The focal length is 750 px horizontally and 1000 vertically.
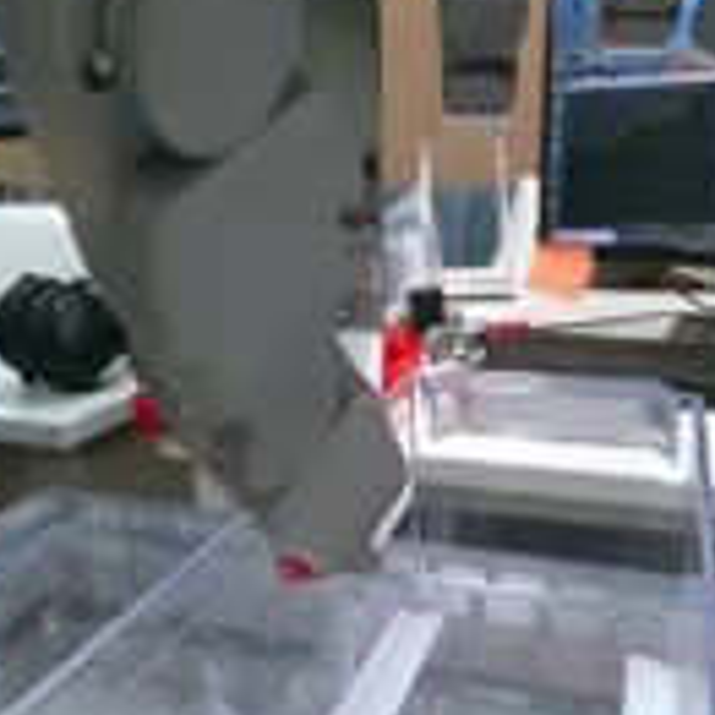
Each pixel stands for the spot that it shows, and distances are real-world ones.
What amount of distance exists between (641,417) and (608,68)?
76.6 cm

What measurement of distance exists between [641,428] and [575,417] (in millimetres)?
22

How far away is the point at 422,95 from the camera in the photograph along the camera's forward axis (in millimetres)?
2747

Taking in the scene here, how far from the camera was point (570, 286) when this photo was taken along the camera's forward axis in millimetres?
905

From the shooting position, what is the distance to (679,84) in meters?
0.868

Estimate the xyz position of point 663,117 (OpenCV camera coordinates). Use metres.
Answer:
(0.378, -0.224, 0.880)

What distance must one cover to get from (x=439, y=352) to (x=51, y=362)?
0.429 metres

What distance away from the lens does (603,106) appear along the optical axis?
36.16 inches

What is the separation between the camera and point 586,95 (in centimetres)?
92.9

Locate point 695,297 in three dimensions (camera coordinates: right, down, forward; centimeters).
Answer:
(53.0, -7.0, 111.7)

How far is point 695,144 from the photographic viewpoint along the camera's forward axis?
2.820 feet

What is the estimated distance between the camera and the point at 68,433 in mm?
771

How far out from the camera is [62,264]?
1.071 meters

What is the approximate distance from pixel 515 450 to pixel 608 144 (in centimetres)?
74.1

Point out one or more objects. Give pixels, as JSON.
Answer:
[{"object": "clear container", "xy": [712, 657]}]
